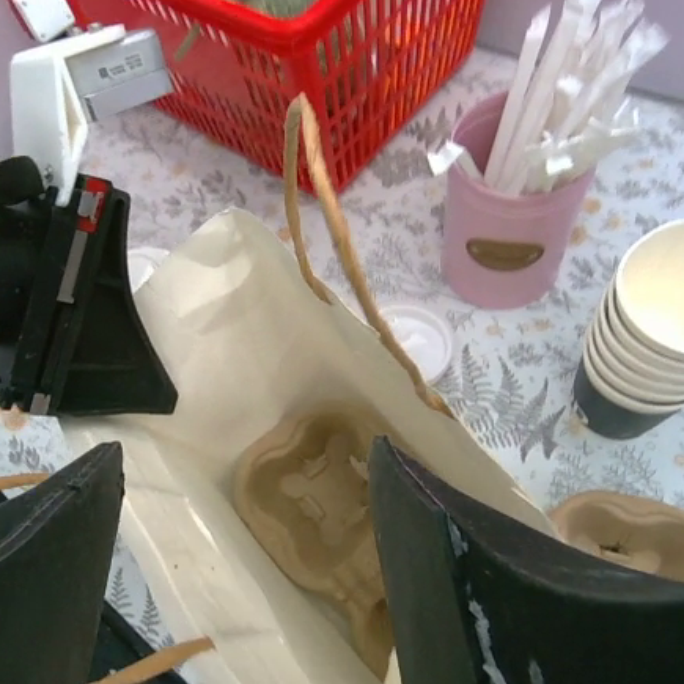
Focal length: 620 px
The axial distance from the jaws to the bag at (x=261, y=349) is 15.3 centimetres.
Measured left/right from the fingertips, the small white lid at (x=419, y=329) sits 15.3 centimetres right.
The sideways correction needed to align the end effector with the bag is 0.7 centimetres right.
